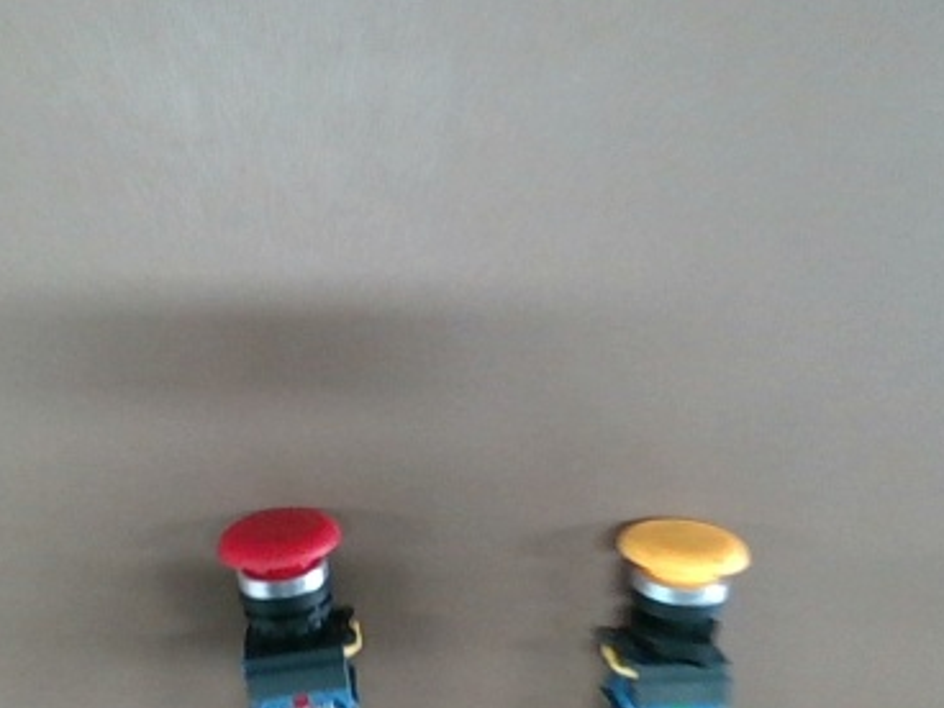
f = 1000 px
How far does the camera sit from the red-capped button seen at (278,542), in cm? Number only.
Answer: 30.9
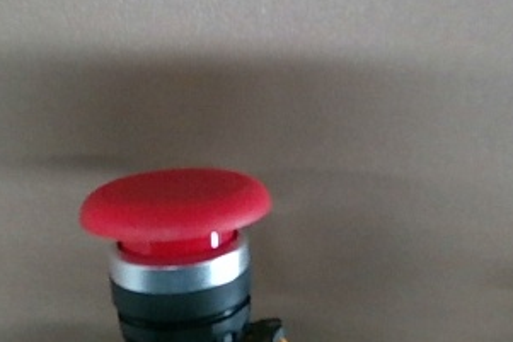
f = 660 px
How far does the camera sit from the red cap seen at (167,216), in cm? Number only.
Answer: 12.7
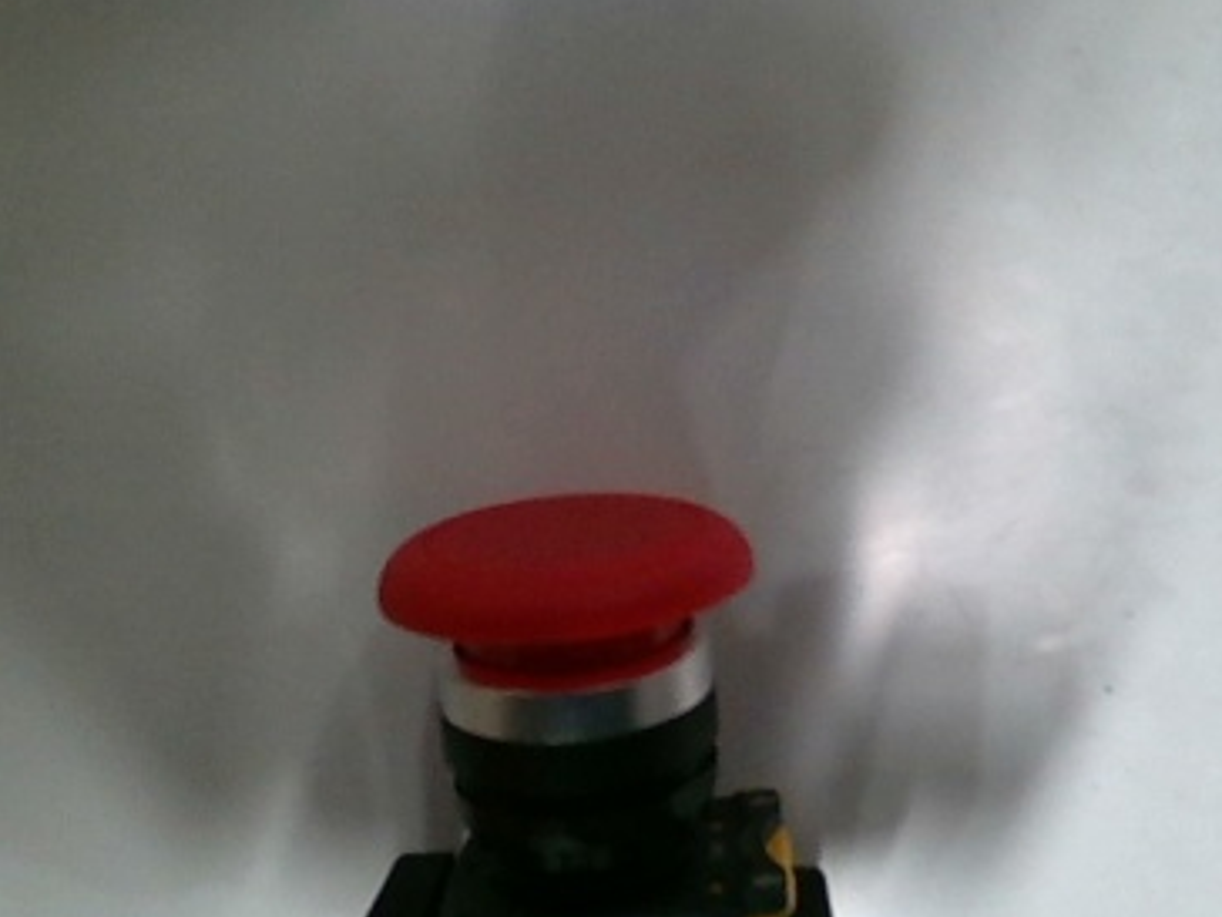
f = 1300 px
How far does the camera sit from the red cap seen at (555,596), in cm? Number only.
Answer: 13.3
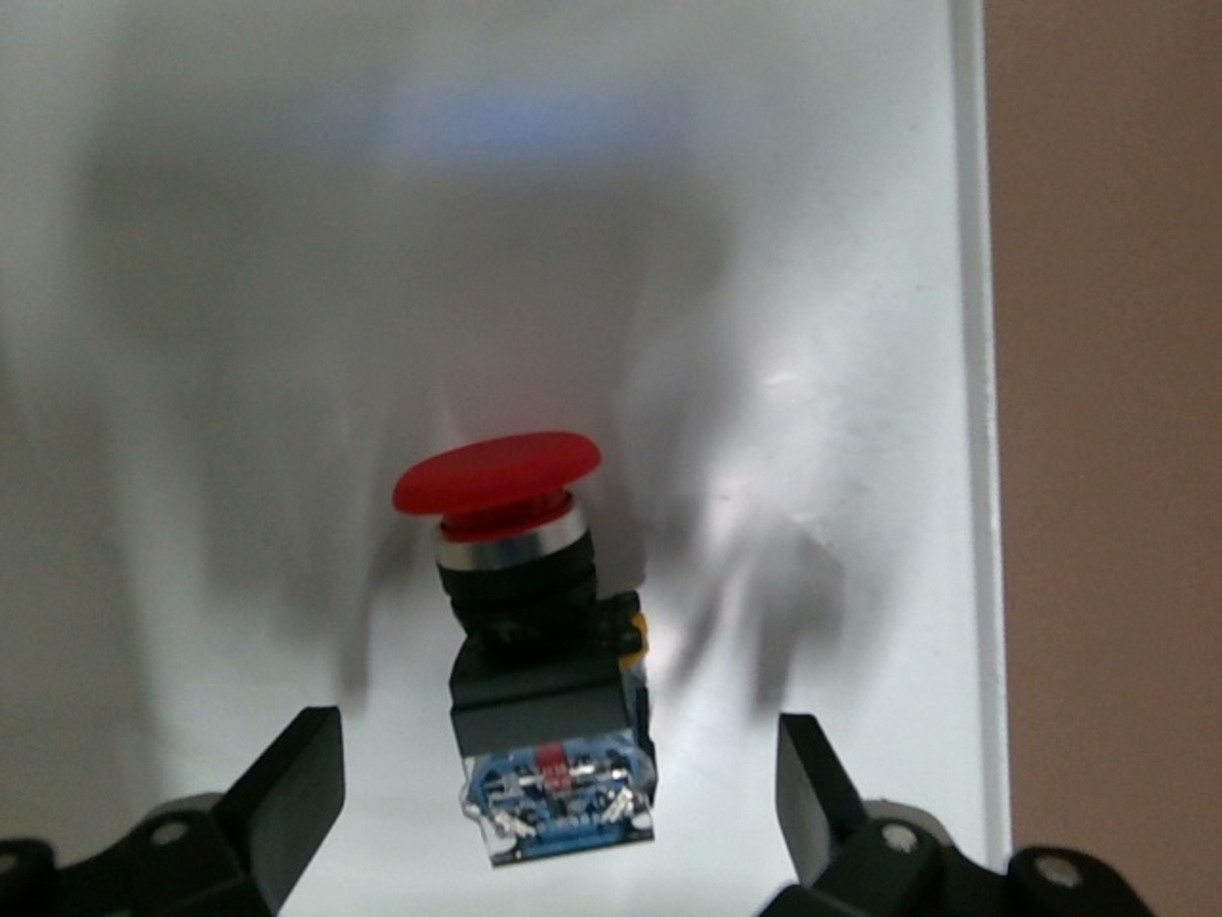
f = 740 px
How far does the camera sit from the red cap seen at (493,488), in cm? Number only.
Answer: 13.7
